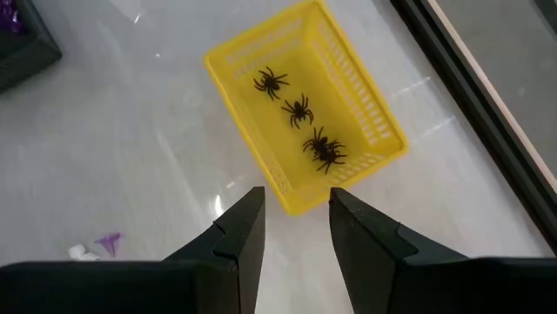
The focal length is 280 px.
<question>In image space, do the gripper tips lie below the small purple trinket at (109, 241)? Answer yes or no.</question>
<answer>No.</answer>
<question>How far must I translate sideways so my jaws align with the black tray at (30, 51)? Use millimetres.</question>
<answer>Just about 237 millimeters to the left.</answer>
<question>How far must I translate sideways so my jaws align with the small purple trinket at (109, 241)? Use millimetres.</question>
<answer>Just about 177 millimeters to the left.</answer>
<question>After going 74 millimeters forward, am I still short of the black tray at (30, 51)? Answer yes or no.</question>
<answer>yes</answer>
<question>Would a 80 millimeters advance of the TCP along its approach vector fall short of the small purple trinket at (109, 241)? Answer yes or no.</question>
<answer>yes</answer>
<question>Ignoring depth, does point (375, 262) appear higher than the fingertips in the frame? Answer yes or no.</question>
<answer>No.</answer>
